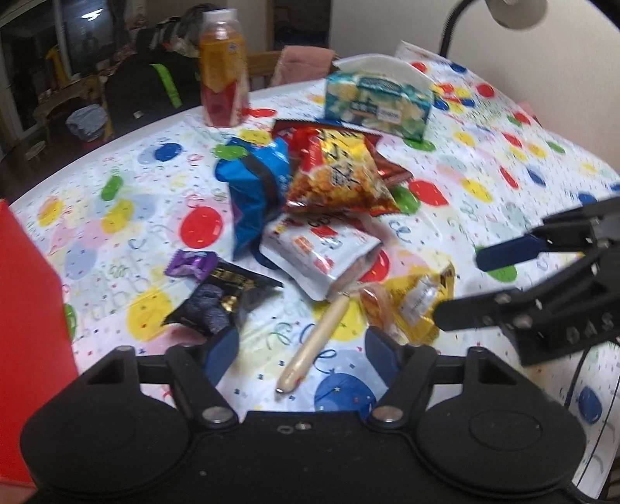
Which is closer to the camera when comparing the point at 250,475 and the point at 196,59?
the point at 250,475

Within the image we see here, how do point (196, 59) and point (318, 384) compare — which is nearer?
point (318, 384)

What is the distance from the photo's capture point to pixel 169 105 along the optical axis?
144.1 cm

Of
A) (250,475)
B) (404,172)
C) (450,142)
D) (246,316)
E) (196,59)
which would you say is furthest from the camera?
(196,59)

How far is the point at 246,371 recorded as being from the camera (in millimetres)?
175

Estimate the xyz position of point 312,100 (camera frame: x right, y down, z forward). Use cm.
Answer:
(1.5, -29.7, 46.7)

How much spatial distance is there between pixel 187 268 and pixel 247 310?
0.206ft

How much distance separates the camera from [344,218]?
0.763ft

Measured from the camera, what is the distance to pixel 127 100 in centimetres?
123.7

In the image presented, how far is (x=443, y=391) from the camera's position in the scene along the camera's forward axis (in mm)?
167

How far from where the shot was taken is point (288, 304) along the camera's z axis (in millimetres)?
208

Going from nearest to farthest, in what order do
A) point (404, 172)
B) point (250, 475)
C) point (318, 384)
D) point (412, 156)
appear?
point (250, 475) → point (318, 384) → point (404, 172) → point (412, 156)

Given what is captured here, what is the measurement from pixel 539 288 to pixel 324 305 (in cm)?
14.7

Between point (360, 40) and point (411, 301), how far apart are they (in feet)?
3.682

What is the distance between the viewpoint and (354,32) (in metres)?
0.847

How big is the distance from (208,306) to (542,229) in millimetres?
228

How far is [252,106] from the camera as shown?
0.443 meters

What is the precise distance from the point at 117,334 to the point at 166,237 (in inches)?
4.03

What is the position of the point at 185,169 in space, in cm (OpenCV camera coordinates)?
(-14.3, -11.4, 31.6)

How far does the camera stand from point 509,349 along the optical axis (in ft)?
0.601

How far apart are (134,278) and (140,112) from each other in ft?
5.430

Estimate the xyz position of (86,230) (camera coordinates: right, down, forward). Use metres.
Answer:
(-0.239, -0.037, 0.250)

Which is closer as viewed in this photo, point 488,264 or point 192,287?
point 488,264
